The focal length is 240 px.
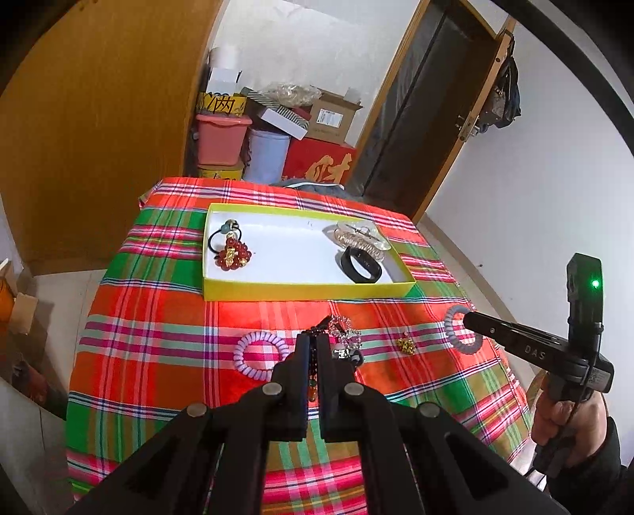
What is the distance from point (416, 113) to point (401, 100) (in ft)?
0.67

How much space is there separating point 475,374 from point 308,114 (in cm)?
113.5

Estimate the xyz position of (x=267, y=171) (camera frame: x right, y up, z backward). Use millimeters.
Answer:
(-216, 477, -1023)

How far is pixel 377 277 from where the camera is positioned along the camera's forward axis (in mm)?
345

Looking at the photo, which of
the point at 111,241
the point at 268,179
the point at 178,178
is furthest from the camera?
the point at 268,179

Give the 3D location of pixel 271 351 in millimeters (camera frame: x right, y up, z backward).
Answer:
(-42, -73, -226)

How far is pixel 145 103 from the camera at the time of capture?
39.7cm

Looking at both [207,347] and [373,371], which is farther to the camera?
[373,371]

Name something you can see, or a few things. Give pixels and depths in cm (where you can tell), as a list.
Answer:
- black band [361,267]
- yellow tray [304,290]: 26.8 cm
- lilac spiral tie [259,352]
- dark beaded necklace [312,370]
- small gold charm [405,344]: 28.2 cm
- red bead charm [231,254]: 25.9 cm

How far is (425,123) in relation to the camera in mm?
1623

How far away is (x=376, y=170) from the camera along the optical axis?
1.88 metres

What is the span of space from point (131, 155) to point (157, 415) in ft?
2.29

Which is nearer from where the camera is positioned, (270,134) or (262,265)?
(262,265)

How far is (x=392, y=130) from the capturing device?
1613 millimetres

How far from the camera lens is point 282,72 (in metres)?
0.87

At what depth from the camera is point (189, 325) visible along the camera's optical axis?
0.21m

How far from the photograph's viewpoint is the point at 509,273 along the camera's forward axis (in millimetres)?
1383

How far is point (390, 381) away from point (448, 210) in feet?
6.79
